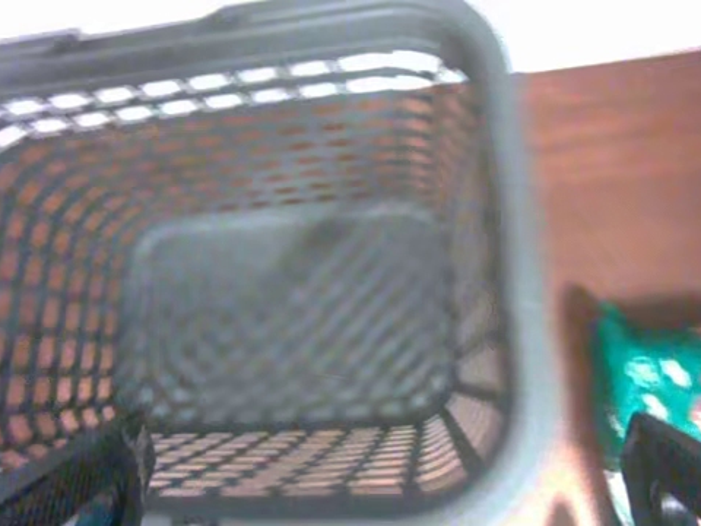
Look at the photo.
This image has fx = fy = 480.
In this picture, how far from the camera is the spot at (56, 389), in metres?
0.456 m
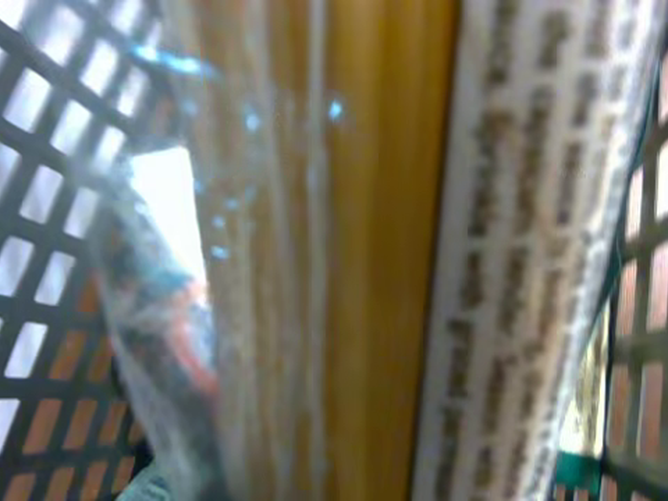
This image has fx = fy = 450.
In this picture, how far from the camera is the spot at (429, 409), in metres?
0.060 m
